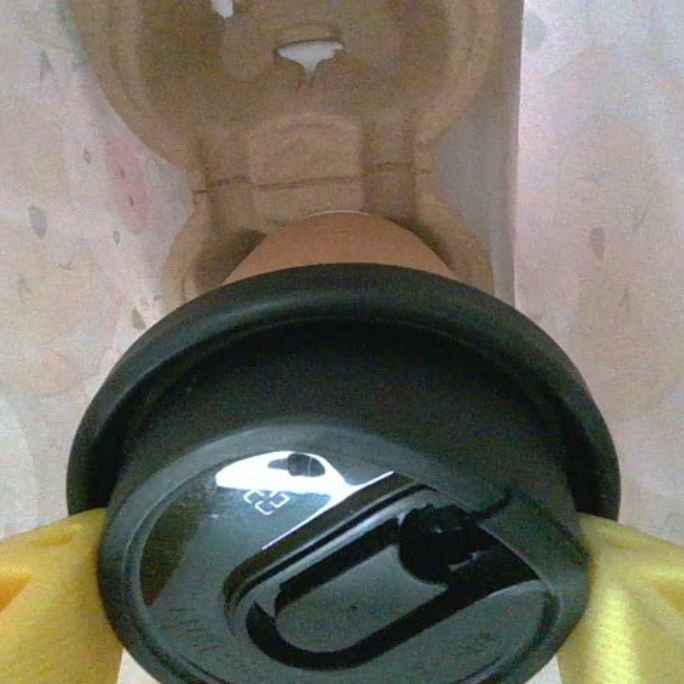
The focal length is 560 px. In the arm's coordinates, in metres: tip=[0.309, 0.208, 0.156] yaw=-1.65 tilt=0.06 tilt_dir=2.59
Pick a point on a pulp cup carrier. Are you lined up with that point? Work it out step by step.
Pulp cup carrier: pixel (294, 128)
Going straight down, the gripper lands at: (341, 542)
Gap right in the picture ~ -0.016 m
Gap up in the picture ~ 0.051 m
Picture right, in the arm's axes = (cos(yaw), sin(yaw)) = (cos(-1.65), sin(-1.65)) = (-0.079, -0.997)
Picture up, in the arm's axes = (-sin(yaw), cos(yaw)) = (0.997, -0.079)
Move = gap right * picture right + gap up * picture up = -0.016 * (-0.079, -0.997) + 0.051 * (0.997, -0.079) = (0.052, 0.012) m
Target = tip + move = (0.309, 0.208) + (0.052, 0.012) = (0.361, 0.220) m
Distance to move = sqrt(0.052**2 + 0.012**2) = 0.053 m
Lined up (within 0.02 m)? 0.053 >= 0.02, so no
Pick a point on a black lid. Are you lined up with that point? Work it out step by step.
Black lid: pixel (351, 485)
Going straight down, the gripper lands at: (341, 542)
Gap right in the picture ~ 0.002 m
Gap up in the picture ~ 0.027 m
Picture right, in the arm's axes = (cos(yaw), sin(yaw)) = (cos(-1.65), sin(-1.65)) = (-0.079, -0.997)
Picture up, in the arm's axes = (-sin(yaw), cos(yaw)) = (0.997, -0.079)
Move = gap right * picture right + gap up * picture up = 0.002 * (-0.079, -0.997) + 0.027 * (0.997, -0.079) = (0.027, -0.004) m
Target = tip + move = (0.309, 0.208) + (0.027, -0.004) = (0.336, 0.204) m
Distance to move = sqrt(0.027**2 + (-0.004)**2) = 0.027 m
Lined up (within 0.02 m)? 0.027 >= 0.02, so no
